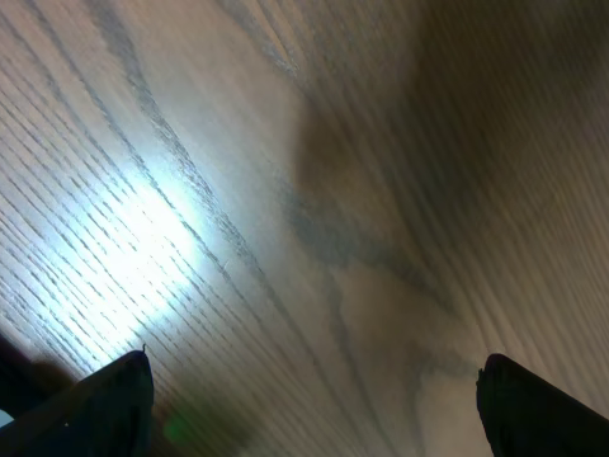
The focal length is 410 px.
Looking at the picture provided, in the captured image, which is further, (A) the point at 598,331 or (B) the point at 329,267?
(A) the point at 598,331

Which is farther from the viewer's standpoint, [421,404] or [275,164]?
[421,404]

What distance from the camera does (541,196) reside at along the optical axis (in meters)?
0.22

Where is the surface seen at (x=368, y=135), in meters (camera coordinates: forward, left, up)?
(0.203, -0.032, 0.046)

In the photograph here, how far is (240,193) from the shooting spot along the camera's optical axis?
206 millimetres

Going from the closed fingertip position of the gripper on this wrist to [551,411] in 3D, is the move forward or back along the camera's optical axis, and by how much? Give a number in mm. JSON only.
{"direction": "back", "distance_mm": 29}

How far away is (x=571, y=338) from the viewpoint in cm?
24.1

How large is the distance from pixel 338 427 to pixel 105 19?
244 millimetres

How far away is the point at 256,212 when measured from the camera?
0.21 m

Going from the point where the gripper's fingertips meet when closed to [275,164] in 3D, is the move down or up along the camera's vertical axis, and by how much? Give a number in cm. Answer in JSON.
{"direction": "up", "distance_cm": 6.5}

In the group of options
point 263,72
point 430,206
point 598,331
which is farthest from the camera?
point 598,331

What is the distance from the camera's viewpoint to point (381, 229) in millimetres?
215

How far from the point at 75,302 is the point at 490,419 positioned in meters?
0.20

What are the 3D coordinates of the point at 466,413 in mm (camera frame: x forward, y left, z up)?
(249, -100, -114)

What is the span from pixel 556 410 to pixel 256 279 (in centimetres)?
16.6

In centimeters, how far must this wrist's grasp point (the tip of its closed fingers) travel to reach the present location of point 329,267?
12.5

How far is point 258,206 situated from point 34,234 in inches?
4.32

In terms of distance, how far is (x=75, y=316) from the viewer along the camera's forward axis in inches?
8.49

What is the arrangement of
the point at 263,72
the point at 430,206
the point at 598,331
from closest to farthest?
the point at 263,72 < the point at 430,206 < the point at 598,331

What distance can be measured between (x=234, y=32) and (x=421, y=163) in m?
0.11

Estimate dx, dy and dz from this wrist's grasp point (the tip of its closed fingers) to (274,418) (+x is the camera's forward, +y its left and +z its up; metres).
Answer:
(0.145, 0.019, -0.077)

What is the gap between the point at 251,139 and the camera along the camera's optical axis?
20.0 centimetres

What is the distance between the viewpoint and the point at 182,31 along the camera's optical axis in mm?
186

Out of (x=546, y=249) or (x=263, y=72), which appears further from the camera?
(x=546, y=249)

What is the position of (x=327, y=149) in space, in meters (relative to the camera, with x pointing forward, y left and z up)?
(0.203, -0.012, 0.039)

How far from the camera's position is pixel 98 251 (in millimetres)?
208

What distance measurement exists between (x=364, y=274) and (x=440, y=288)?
0.146 ft
